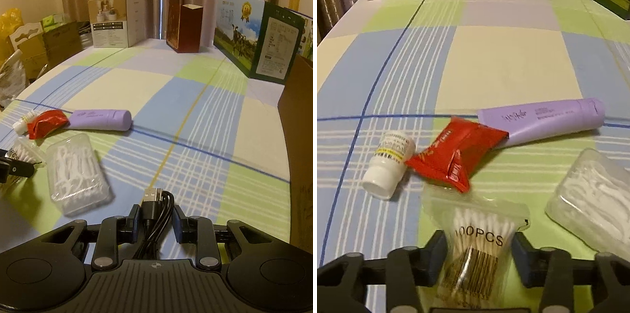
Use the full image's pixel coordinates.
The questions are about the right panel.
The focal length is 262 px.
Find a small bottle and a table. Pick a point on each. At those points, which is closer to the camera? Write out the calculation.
Small bottle: pixel (390, 163), depth ≈ 17.5 cm
Table: pixel (505, 69), depth ≈ 26.2 cm
Comparison: 17.5 < 26.2
Closer: small bottle
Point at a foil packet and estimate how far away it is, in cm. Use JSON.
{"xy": [459, 156], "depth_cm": 17.7}
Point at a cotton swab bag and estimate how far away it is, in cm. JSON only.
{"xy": [479, 233], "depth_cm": 14.3}
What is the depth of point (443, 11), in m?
0.336
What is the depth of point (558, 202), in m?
0.166
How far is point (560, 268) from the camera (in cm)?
8.7
